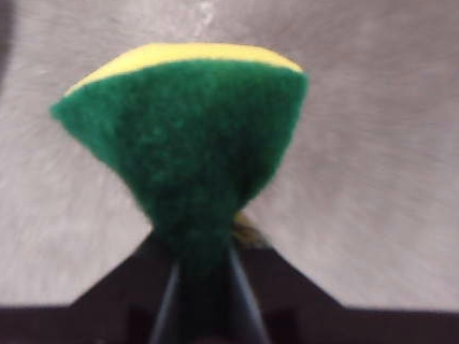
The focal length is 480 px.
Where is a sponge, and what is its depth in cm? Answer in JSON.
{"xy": [190, 120], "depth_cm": 10.4}
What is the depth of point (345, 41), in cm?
21.8
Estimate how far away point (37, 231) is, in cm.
20.9
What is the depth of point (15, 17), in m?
0.21
